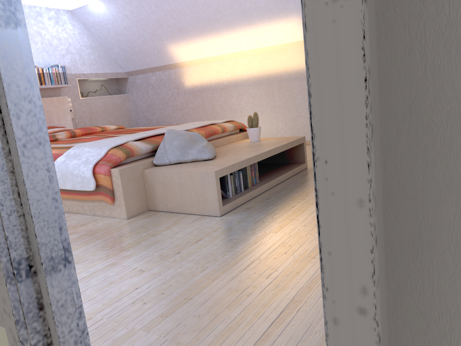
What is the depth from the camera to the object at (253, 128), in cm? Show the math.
Edge pixels: (250, 115), (256, 141)
Real size parallel to the image plane ≈ 25.6 cm
Apparent size = √((256 − 250)² + (141 − 115)²) = 27 px
Focal length ≈ 400 px
Depth = focal length × real size ÷ apparent size = 400 × 25.6 ÷ 27 = 379.3 cm
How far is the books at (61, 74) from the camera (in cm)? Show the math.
Edge pixels: (51, 65), (67, 84)
Real size parallel to the image plane ≈ 34.7 cm
Apparent size = √((67 − 51)² + (84 − 65)²) = 25 px
Depth = focal length × real size ÷ apparent size = 400 × 34.7 ÷ 25 = 555.2 cm
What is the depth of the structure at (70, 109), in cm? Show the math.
Edge pixels: (69, 97), (73, 118)
Real size parallel to the image plane ≈ 30.2 cm
Apparent size = √((73 − 69)² + (118 − 97)²) = 21 px
Depth = focal length × real size ÷ apparent size = 400 × 30.2 ÷ 21 = 575.2 cm
